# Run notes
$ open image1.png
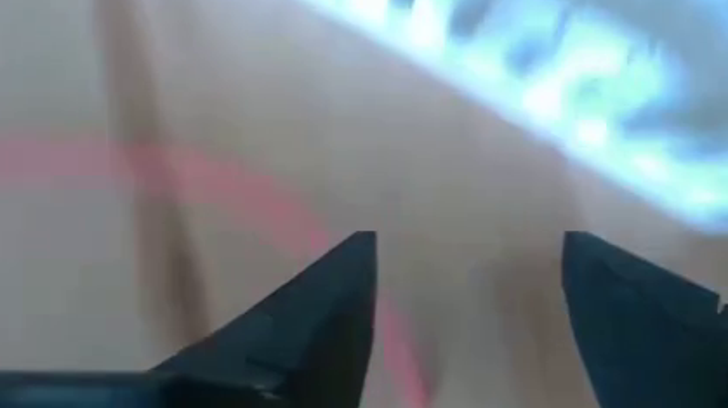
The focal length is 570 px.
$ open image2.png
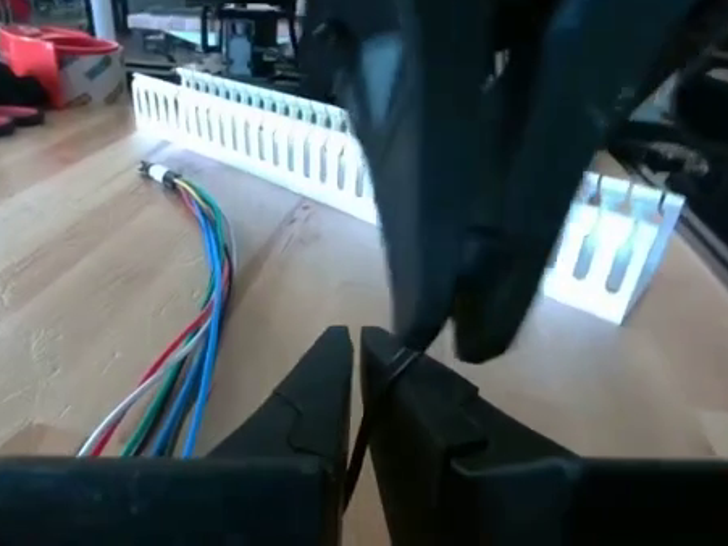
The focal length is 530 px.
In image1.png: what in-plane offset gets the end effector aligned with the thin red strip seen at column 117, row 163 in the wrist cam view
left 7.3 centimeters, up 1.4 centimeters
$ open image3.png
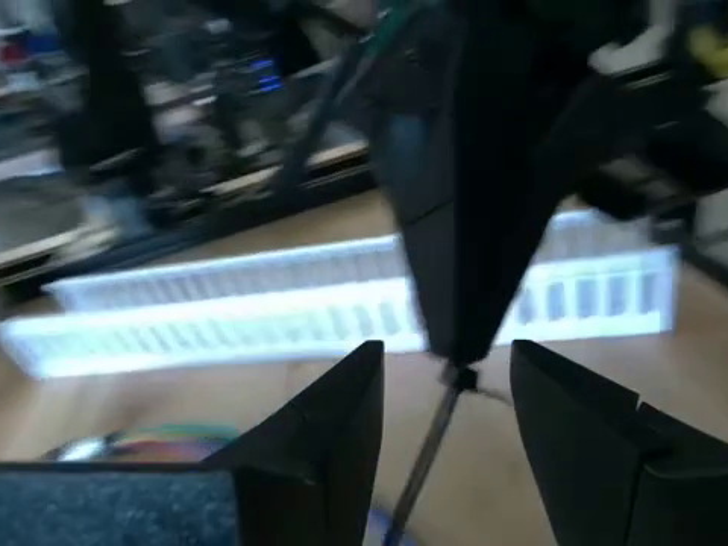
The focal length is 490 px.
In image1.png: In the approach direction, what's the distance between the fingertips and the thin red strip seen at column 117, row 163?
1.5 centimeters
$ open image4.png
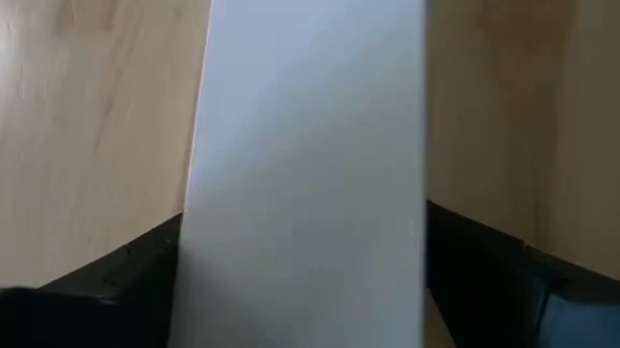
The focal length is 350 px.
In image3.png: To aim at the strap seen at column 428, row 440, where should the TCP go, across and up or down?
left 0.2 centimeters, down 8.4 centimeters
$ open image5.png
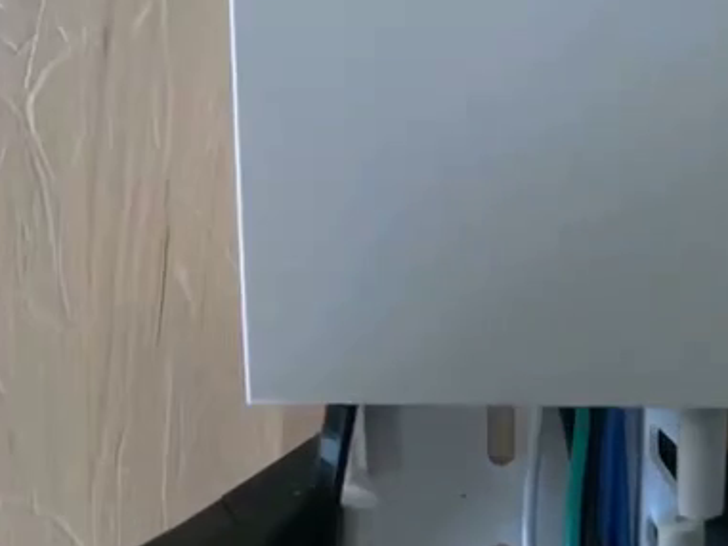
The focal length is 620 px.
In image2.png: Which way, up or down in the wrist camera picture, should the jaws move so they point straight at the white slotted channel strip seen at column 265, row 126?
up
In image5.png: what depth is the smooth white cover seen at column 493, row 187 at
6.0 centimeters
